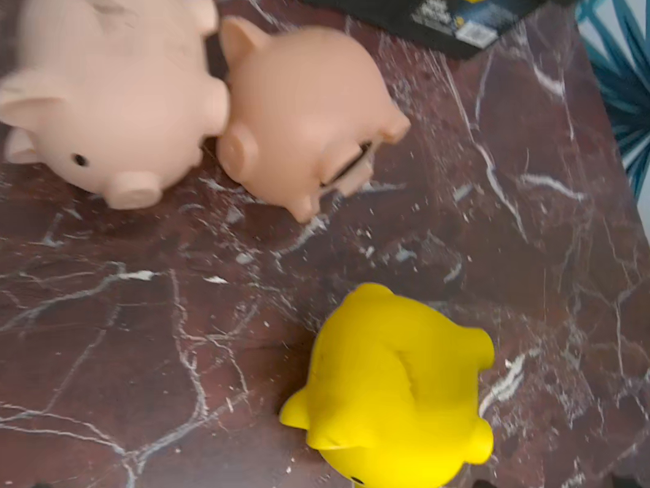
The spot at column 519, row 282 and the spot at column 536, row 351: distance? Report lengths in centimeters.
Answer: about 6.7 cm
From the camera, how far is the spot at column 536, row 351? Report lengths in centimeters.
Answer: about 45.6 cm
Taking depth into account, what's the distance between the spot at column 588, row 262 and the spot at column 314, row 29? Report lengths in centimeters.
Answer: about 45.6 cm
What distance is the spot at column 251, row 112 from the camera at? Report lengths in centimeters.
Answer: about 24.2 cm
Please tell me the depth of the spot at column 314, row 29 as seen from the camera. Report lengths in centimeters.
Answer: about 26.7 cm
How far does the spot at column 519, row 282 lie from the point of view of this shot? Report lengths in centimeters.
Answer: about 47.0 cm
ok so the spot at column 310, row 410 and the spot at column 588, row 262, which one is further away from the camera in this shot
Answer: the spot at column 588, row 262
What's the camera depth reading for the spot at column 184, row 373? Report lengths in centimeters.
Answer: about 25.2 cm
